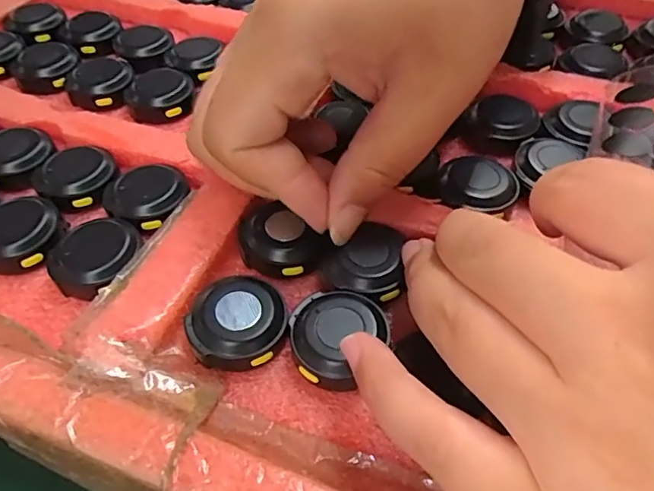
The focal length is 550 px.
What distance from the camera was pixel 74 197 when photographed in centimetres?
20.3

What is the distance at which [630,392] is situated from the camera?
9.6 centimetres

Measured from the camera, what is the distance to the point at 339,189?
17.0 centimetres

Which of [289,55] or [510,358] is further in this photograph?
[289,55]

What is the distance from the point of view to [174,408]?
0.150m

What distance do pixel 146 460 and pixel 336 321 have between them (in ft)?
0.209

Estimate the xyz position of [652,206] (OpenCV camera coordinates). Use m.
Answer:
(0.063, -0.008, 0.107)

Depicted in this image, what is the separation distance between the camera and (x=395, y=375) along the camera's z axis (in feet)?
0.435

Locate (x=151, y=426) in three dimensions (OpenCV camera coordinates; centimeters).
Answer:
(-4.6, 4.8, 14.4)

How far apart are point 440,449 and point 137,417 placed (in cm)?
8.0

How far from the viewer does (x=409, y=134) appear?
0.160 m

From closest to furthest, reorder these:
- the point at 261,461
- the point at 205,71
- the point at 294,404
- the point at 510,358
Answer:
the point at 510,358 < the point at 261,461 < the point at 294,404 < the point at 205,71

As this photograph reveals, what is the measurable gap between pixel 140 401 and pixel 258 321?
0.040m

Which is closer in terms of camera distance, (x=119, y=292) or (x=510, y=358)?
(x=510, y=358)

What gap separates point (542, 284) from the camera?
113 millimetres

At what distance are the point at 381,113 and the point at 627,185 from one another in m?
0.072

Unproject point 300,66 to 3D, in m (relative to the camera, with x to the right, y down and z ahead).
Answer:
(-0.007, -0.047, 0.144)

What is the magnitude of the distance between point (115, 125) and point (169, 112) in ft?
0.081

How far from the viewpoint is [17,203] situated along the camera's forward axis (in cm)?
19.9

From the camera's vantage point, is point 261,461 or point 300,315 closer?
point 261,461

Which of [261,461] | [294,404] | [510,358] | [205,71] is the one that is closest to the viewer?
[510,358]

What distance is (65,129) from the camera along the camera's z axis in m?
0.226

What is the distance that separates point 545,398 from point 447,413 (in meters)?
0.023
